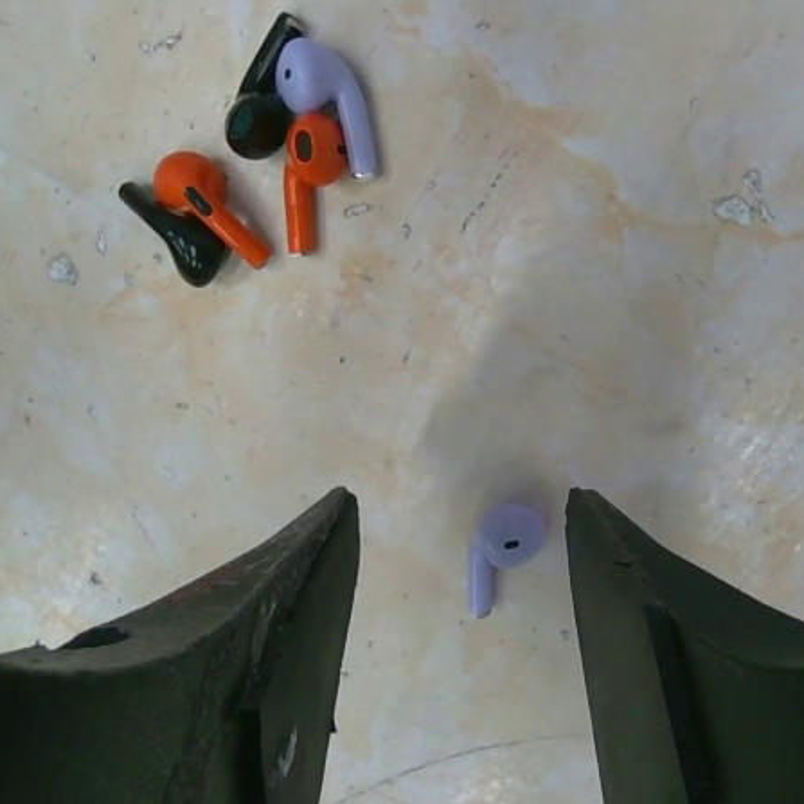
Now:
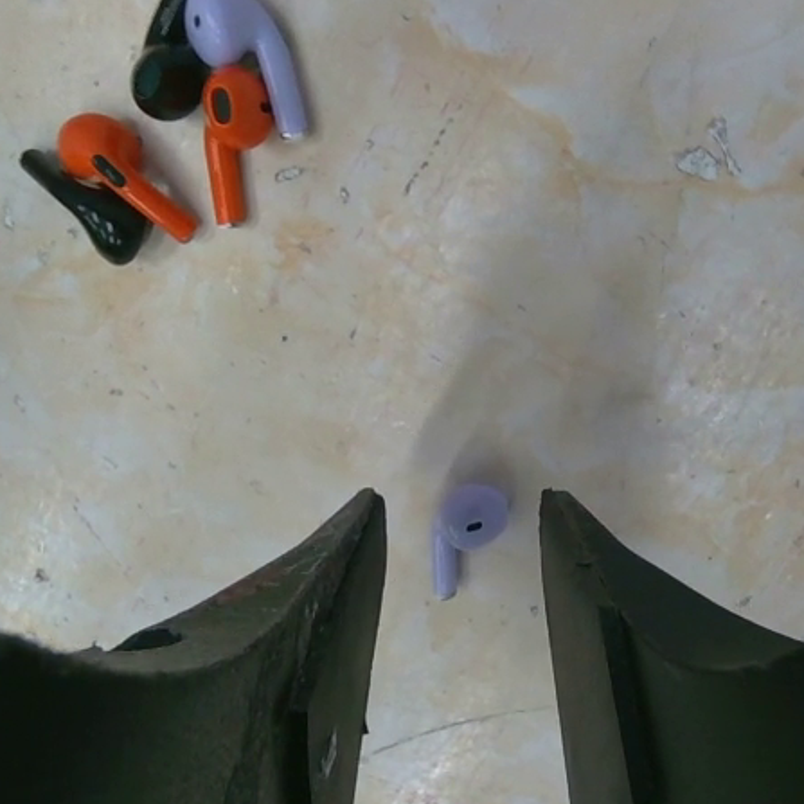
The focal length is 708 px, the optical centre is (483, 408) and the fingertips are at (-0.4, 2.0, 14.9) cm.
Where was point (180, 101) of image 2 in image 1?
[266, 142]
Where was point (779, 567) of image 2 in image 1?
out of view
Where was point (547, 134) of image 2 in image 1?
[594, 180]
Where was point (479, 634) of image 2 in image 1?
[510, 656]
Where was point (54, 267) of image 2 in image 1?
[138, 287]
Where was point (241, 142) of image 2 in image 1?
[317, 180]
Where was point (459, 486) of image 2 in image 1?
[498, 505]
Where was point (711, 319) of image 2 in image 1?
[744, 354]
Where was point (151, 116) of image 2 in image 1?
[239, 154]
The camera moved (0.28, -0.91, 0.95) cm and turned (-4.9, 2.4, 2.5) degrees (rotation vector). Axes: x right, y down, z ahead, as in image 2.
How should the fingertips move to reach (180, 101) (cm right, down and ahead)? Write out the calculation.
Match in image 1: (266, 142)
Lens distortion: small
Without the rotation = (266, 142) rotated by (4.9, -2.4, -2.5) degrees = (211, 77)
Shift in x = 211 - 180 = 31 px
Pixels from centre = 211 - 483 = -272 px
Depth = (focal length * move right - pixels from centre * move ahead) / shift = (708 * 0.28 - (-272) * 0.95) / 31 = (198.24 - (-258.4)) / 31 = 456.64 / 31 = 14.7 cm
Right of the camera ~ -6.4 cm
Down from the camera ~ -6.5 cm
Offset = (right, down, depth) - fingertips = (-6.4, -6.5, 14.7) - (-0.4, 2.0, 14.9) = (-6.0, -8.5, -0.2) cm
Is that point where the fingertips would close? no
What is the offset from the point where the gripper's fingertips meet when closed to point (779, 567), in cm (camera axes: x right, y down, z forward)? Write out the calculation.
Match in image 1: out of view, so can't triangulate
Depth ~ 16.3 cm
Right of the camera = (x - centre x) * depth / focal length = (779 - 483) * 16.3 / 708 = 6.8 cm
Down from the camera = (y - centre y) * depth / focal length = (567 - 408) * 16.3 / 708 = 3.7 cm
Offset = (right, down, depth) - fingertips = (6.8, 3.7, 16.3) - (-0.4, 2.0, 14.9) = (7.2, 1.7, 1.4) cm
Is that point where the fingertips would close? no
